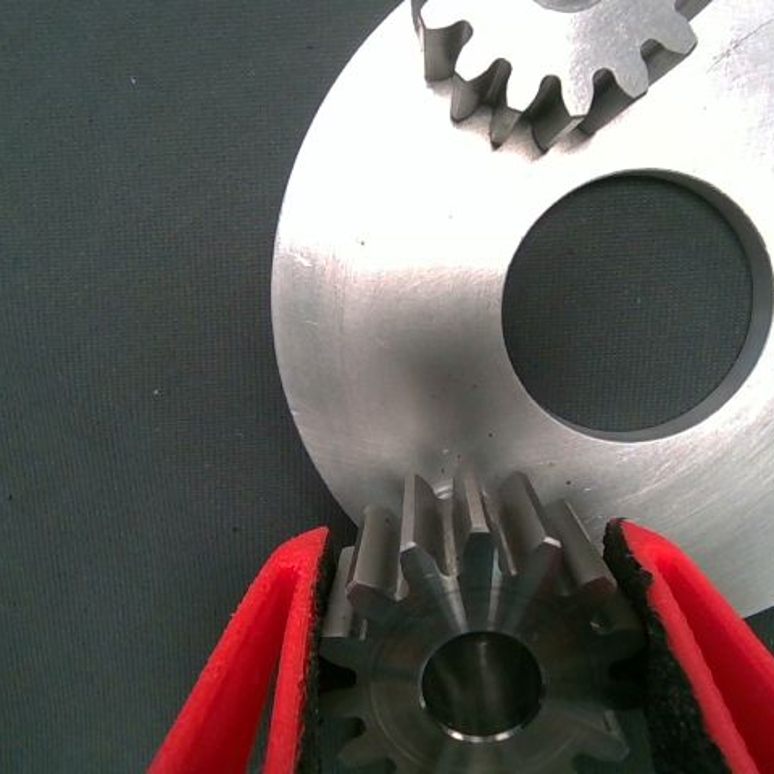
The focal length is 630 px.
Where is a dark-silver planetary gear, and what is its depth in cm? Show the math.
Pixel: (479, 620)
Edge pixels: (325, 619), (641, 625)
Span in the image = √((641 - 325)² + (625 - 619)²) = 316 px
True span ≈ 4.0 cm
Depth = focal length · true span / span in the image = 630 · 4.0 / 316 = 8.0 cm
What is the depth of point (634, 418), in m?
0.12
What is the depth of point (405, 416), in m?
0.12
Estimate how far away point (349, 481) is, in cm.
12.3
